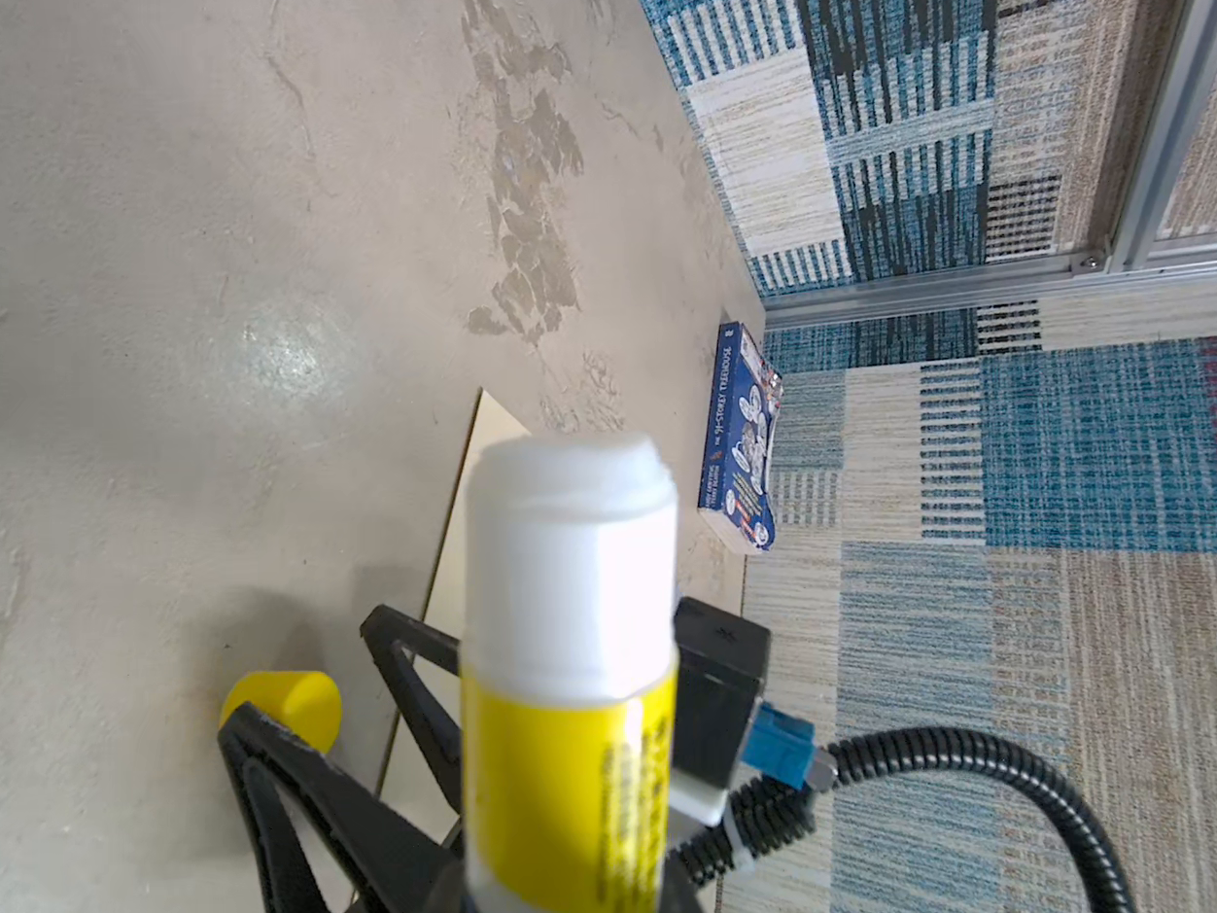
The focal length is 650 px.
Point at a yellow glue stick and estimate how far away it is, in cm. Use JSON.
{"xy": [567, 708], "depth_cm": 6.7}
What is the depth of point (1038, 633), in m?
0.650
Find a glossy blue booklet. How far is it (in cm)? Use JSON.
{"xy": [742, 445], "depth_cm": 65.9}
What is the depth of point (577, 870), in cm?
7.1
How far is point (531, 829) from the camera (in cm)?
7.1
